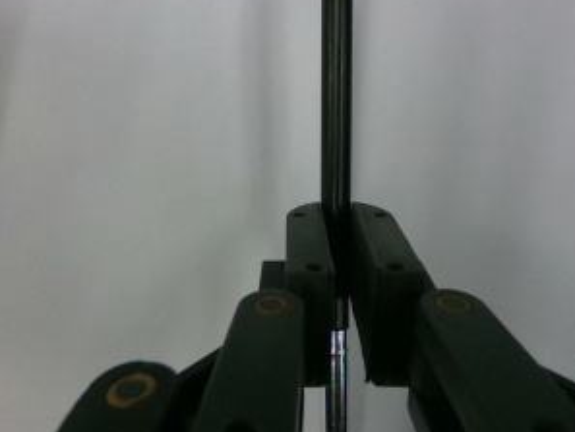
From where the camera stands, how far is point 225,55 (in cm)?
12.9

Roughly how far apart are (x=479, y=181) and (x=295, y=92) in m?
0.064

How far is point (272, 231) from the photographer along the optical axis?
13.0 centimetres

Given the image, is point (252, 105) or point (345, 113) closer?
point (345, 113)

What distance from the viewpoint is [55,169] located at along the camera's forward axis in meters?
0.129

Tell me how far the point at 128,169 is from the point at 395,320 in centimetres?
9.4

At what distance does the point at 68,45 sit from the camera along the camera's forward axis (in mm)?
128

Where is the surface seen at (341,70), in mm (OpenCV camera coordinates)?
(12, -31, 88)

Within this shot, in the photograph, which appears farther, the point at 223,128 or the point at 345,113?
the point at 223,128

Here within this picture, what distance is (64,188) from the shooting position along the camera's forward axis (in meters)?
0.129

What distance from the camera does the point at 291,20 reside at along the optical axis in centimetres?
12.8

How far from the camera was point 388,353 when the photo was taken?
0.073m

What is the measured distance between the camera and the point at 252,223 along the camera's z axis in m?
0.130

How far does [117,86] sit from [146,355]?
0.083 metres

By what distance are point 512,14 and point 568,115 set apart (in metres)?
0.037

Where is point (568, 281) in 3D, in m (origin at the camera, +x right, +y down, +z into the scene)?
(0.091, 0.021, 0.132)

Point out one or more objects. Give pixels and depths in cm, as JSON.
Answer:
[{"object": "rod", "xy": [335, 93], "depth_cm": 8.8}]
